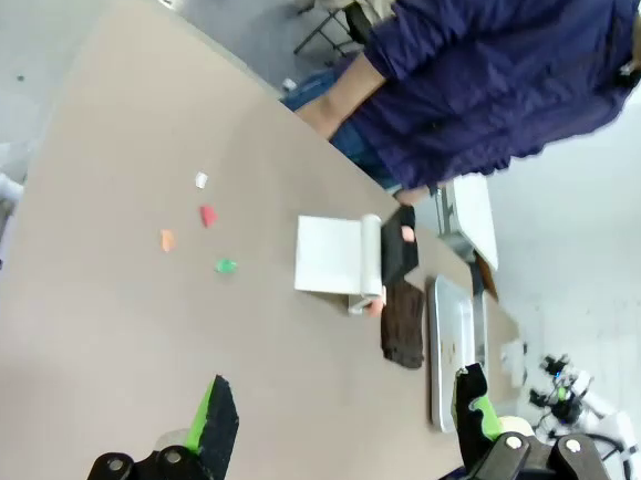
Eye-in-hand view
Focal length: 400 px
Pixel <410, 350> sits 28.8 inches from the camera.
From the lens, pixel <105, 145> is about 12.9 inches away.
In this image, the depth of pixel <639, 296> is roughly 107.1 inches.
The camera depth at pixel <613, 223> is 117.2 inches.
In this image, the depth of pixel <435, 337> is roughly 32.5 inches.
From the viewpoint of this photo, pixel <465, 106> is 27.3 inches away.
Measured point to point, pixel <410, 350> and pixel <465, 106> are 18.6 inches apart.
